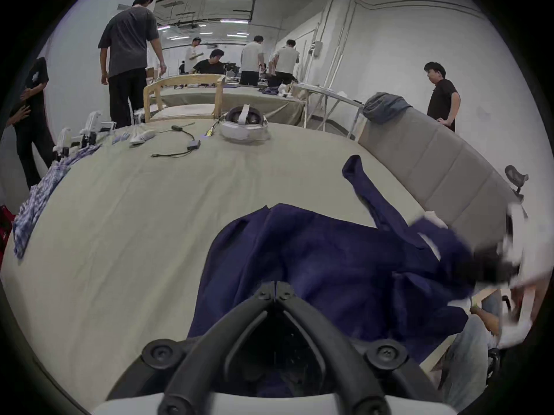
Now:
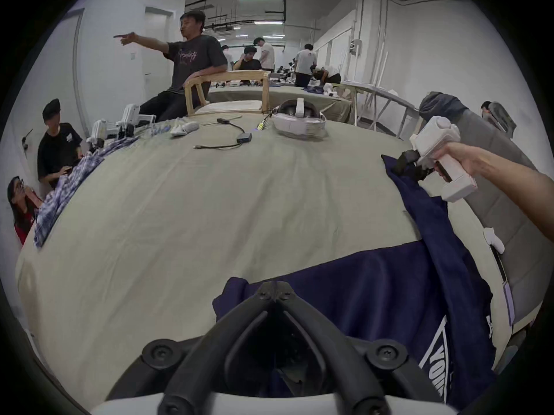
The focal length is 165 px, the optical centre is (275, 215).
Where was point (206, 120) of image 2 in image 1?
[162, 127]
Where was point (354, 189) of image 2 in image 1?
[282, 185]
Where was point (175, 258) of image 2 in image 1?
[141, 247]
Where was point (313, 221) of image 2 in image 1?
[243, 213]
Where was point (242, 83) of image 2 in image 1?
[199, 85]
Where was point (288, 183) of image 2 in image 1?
[226, 184]
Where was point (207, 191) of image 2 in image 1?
[162, 194]
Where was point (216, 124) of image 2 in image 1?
[171, 131]
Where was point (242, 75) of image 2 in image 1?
[199, 78]
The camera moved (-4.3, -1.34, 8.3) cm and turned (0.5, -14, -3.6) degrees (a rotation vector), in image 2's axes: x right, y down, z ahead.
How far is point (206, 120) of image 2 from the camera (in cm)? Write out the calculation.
Same point in image 1: (162, 127)
Lens distortion: too large to triangulate
Depth ~ 63.2 cm
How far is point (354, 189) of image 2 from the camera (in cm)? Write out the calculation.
Same point in image 1: (282, 185)
Lens distortion: too large to triangulate
Depth ~ 32.3 cm
